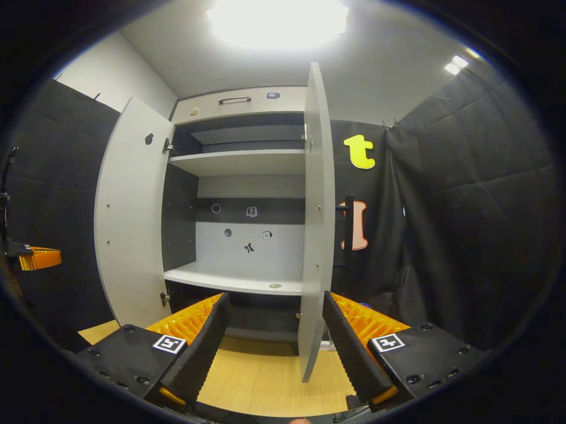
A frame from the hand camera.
the spot at 357,246 depth from viewpoint: 40 inches
closer one (the spot at 354,270, the spot at 428,143): the spot at 428,143
proximity winner the spot at 174,335 vs the spot at 279,135: the spot at 174,335
depth reading for the spot at 164,129: 19 inches
camera depth of the spot at 125,201: 14 inches
3D dist the spot at 354,270 to the spot at 357,246: 7 inches
